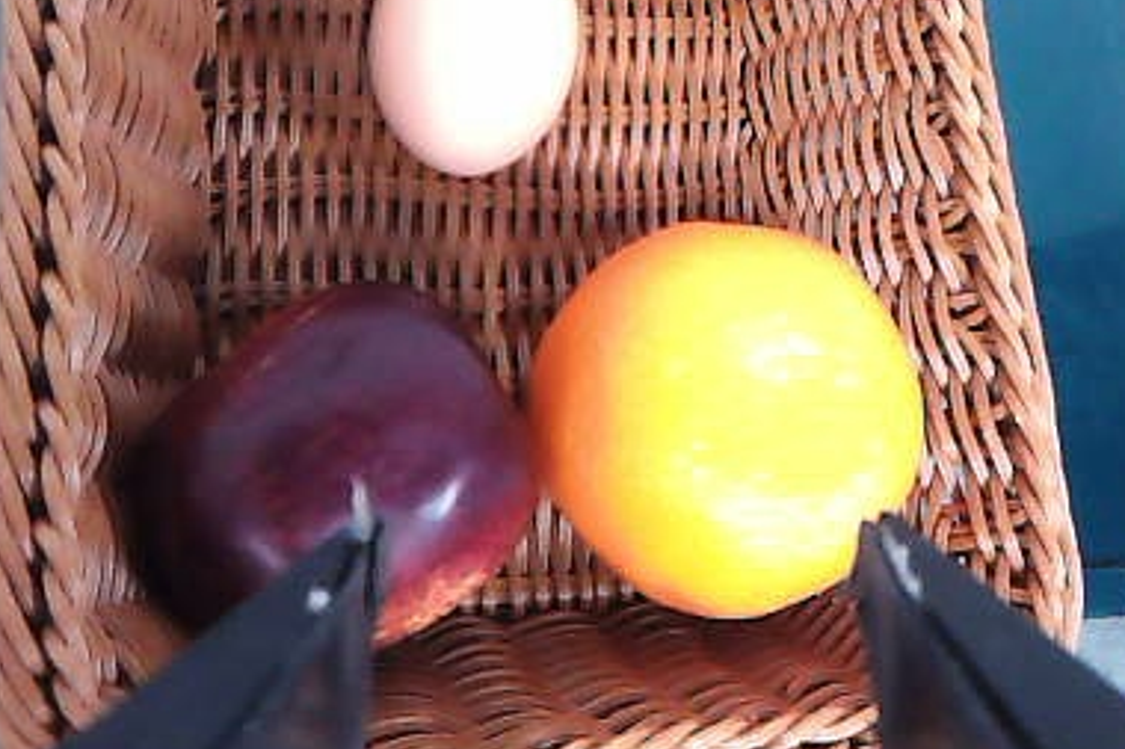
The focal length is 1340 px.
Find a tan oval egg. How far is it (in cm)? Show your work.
Location: (475, 7)
Opposite edges: (371, 42), (575, 42)
Apparent span = 575 - 371 = 204 px
Actual span ~ 4.2 cm
Distance from the camera = focal length * actual span / apparent span = 1340 * 4.2 / 204 = 27.6 cm
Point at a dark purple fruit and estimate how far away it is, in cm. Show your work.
Location: (356, 386)
Opposite edges: (177, 616), (482, 362)
Apparent span = sqrt((482 - 177)**2 + (616 - 362)**2) = 397 px
Actual span ~ 6.4 cm
Distance from the camera = focal length * actual span / apparent span = 1340 * 6.4 / 397 = 21.6 cm
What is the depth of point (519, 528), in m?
0.236
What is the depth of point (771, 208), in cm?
32.6
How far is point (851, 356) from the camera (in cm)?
25.2
